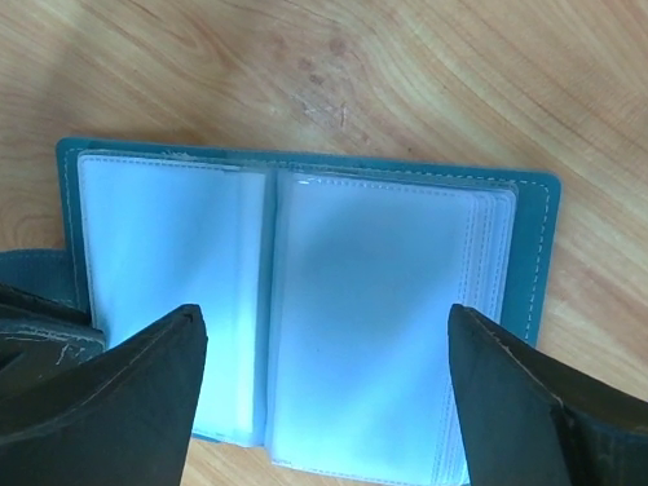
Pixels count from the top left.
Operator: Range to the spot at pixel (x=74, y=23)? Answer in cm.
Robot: 18.2 centimetres.
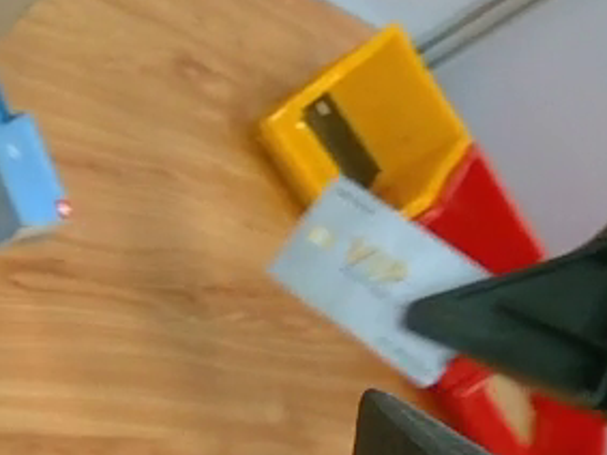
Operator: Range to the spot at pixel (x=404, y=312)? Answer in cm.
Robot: 40.5 centimetres.
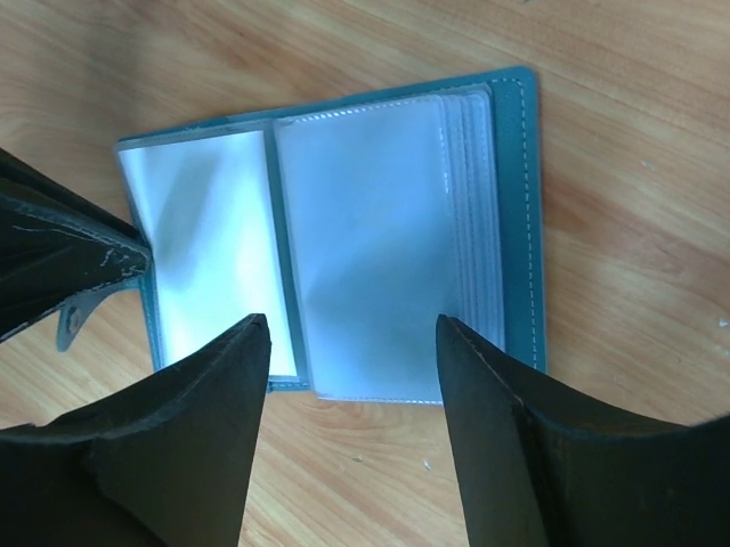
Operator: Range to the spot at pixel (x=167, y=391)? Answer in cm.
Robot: 8.8 centimetres.
